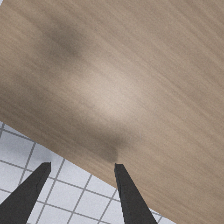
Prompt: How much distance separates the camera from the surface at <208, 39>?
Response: It's about 126mm away.

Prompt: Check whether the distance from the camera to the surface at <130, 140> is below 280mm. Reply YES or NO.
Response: YES.

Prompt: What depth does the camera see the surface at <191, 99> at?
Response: Depth: 136mm.

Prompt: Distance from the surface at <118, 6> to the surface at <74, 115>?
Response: It's about 90mm.

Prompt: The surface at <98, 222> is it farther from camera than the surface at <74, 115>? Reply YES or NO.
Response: YES.

